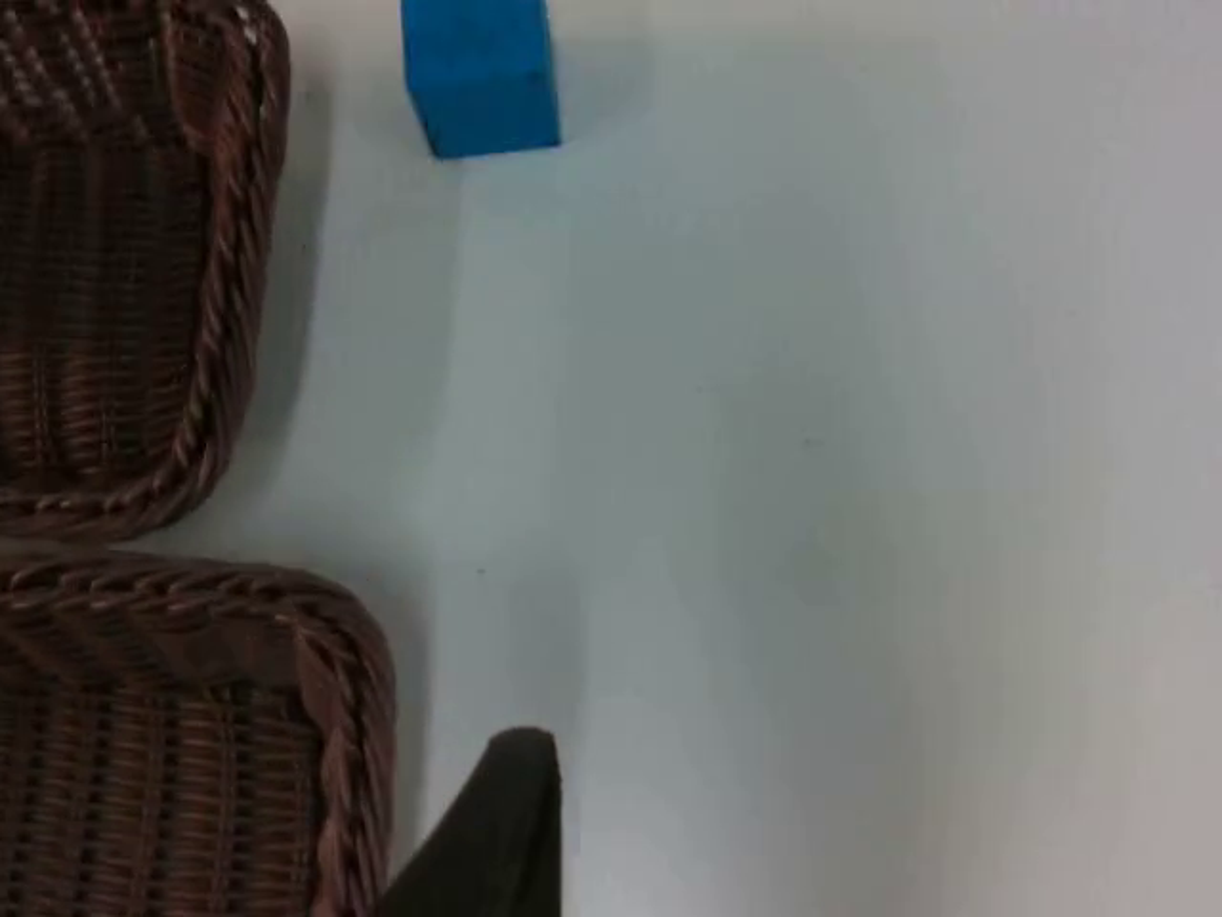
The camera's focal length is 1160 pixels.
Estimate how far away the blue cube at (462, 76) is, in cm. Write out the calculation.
Physical span ≈ 5.1 cm
Edge pixels: (407, 81), (551, 69)
Apparent span = sqrt((551 - 407)^2 + (81 - 69)^2) = 144 px
Depth = focal length * physical span / apparent span = 1160 * 5.1 / 144 = 41.1 cm
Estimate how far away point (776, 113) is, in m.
0.46
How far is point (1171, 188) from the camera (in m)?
0.44
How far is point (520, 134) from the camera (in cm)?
44.5
